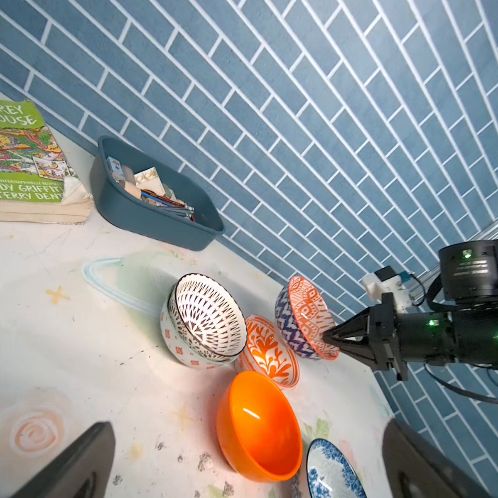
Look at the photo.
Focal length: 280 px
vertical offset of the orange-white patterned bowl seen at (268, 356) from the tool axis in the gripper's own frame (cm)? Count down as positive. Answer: 23.2
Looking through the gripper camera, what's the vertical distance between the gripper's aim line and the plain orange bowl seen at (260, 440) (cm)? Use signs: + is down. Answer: 24.0
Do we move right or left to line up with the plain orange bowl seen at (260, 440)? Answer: right
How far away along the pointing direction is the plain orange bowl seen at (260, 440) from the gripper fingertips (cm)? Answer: 15.1
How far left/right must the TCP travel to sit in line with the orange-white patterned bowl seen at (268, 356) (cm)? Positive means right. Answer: 3.4
